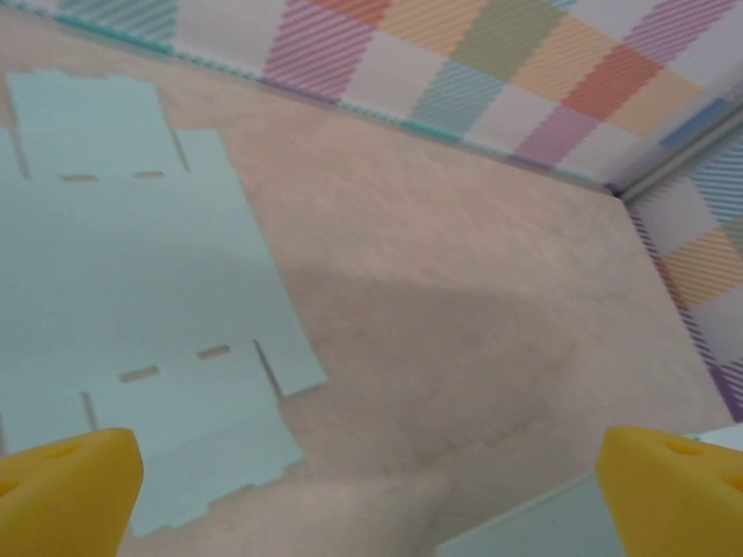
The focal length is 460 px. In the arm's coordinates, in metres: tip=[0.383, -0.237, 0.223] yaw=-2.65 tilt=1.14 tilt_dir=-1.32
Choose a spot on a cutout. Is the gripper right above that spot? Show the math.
Cutout: at (132, 376)
Going straight down, the gripper lands at: (188, 548)
Offset right in the image: about -0.051 m
Offset up in the image: about 0.085 m
Image right, in the arm's axes = (cos(yaw), sin(yaw)) = (cos(-2.65), sin(-2.65)) = (-0.882, -0.472)
Image up, in the arm's axes = (-sin(yaw), cos(yaw)) = (0.472, -0.882)
Move = offset right * image right + offset up * image up = -0.051 * (-0.882, -0.472) + 0.085 * (0.472, -0.882) = (0.085, -0.051) m
New position = tip + move = (0.383, -0.237) + (0.085, -0.051) = (0.468, -0.288) m
Distance to move = sqrt(0.085^2 + (-0.051)^2) = 0.099 m
Lined up (within 0.02 m)? 0.099 >= 0.02, so no
